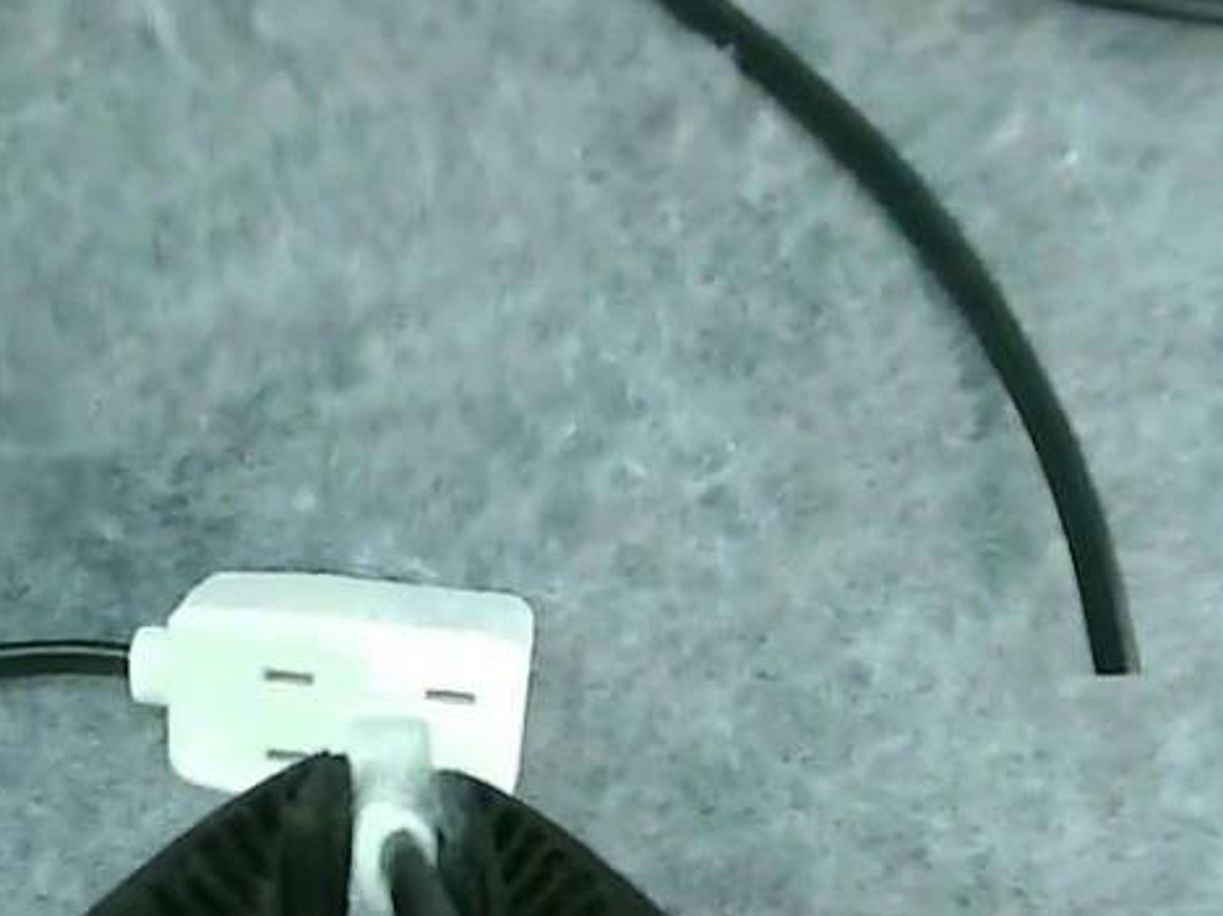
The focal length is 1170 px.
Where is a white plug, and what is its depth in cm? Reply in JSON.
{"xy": [267, 666], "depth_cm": 15.1}
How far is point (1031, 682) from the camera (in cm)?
15.8
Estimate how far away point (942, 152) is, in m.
0.13
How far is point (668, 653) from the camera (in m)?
0.16
